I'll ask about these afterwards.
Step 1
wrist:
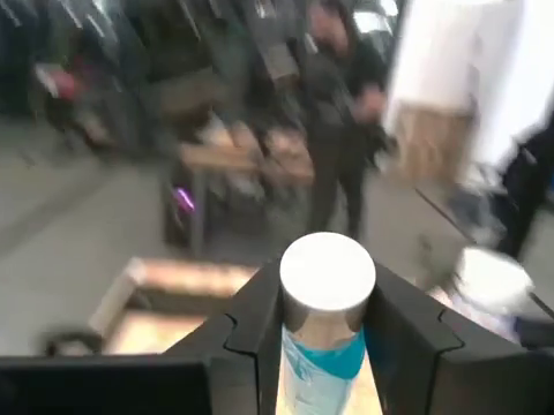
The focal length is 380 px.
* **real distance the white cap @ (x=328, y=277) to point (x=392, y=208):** 4.18 metres
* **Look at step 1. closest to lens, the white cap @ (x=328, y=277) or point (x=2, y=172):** The white cap @ (x=328, y=277)
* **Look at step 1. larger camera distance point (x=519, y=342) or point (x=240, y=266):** Point (x=240, y=266)
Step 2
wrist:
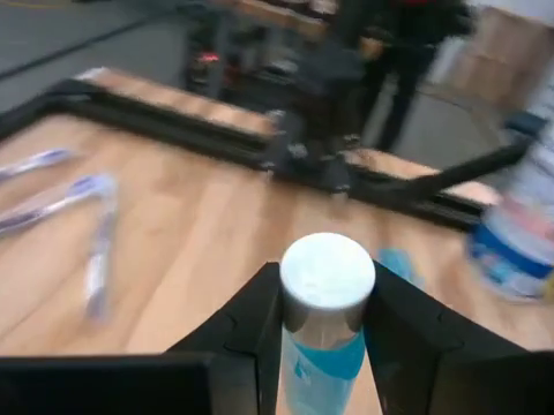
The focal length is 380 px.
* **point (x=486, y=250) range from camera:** 0.44 metres
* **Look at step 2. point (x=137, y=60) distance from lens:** 3.04 metres
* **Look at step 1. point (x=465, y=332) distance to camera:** 0.06 metres
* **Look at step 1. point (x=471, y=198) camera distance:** 2.76 metres
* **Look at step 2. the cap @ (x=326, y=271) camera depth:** 0.09 metres
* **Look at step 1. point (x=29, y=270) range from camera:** 2.36 metres
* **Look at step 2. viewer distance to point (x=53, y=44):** 2.90 metres
